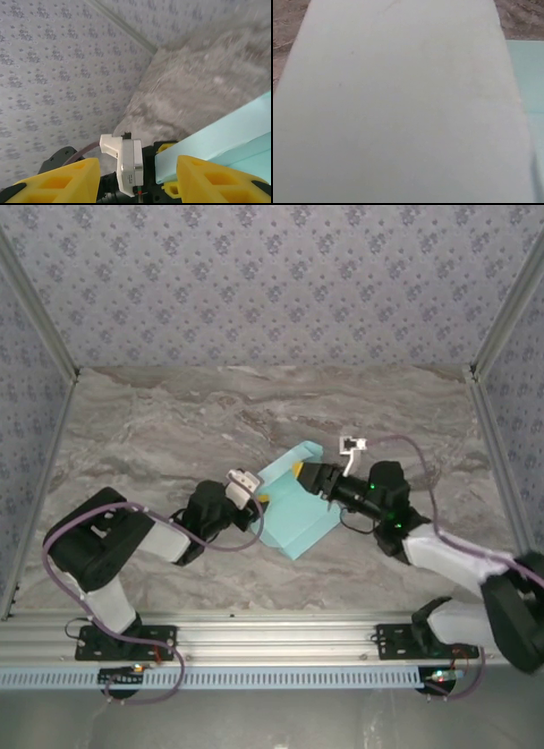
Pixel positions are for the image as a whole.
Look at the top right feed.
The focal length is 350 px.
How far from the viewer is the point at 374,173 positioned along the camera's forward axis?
54 mm

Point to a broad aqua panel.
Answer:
[387, 140]

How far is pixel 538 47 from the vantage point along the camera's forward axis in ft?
0.765

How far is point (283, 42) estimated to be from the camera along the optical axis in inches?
9.20

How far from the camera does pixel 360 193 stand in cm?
5.2

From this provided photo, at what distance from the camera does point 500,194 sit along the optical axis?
0.170ft

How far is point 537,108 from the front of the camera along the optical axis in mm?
197
